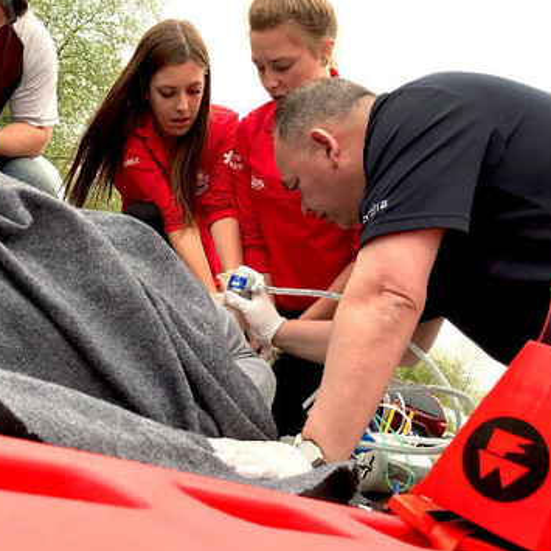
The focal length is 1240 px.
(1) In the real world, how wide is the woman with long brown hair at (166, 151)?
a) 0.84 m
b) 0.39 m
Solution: b) 0.39 m
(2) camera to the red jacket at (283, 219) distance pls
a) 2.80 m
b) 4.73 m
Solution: a) 2.80 m
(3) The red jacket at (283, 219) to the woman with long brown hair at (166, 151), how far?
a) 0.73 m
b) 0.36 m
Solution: b) 0.36 m
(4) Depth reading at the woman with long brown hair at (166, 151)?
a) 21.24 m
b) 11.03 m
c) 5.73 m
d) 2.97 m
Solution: d) 2.97 m
